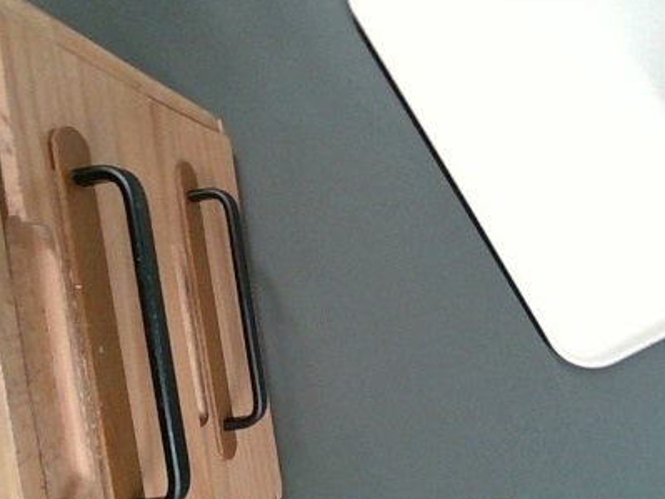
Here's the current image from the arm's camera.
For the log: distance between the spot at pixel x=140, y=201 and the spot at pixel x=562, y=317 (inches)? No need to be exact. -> ~14 inches
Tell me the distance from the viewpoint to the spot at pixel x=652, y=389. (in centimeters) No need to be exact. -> Around 52 centimeters.
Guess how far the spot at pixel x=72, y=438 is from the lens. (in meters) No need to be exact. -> About 0.27 meters.
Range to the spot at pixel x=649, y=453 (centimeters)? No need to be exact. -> 52 centimeters.
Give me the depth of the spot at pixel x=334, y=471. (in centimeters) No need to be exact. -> Close to 56 centimeters.
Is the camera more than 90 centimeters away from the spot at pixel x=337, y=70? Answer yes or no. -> no
